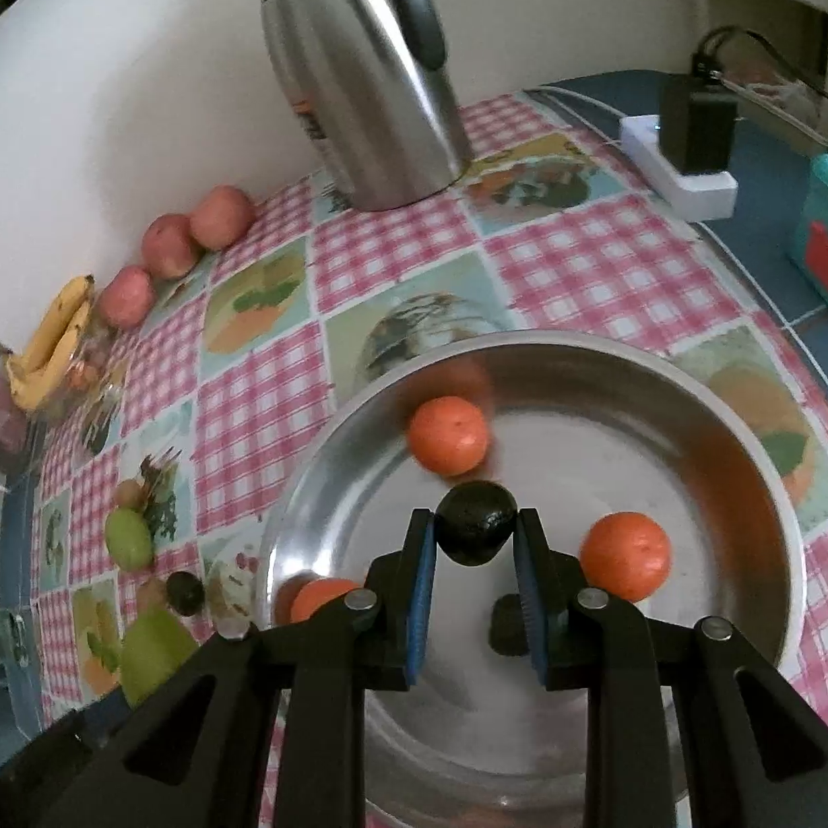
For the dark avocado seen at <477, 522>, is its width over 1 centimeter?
yep
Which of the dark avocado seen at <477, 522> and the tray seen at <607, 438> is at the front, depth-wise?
The dark avocado is the nearer one.
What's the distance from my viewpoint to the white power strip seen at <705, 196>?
I'd say 21.3 centimeters.
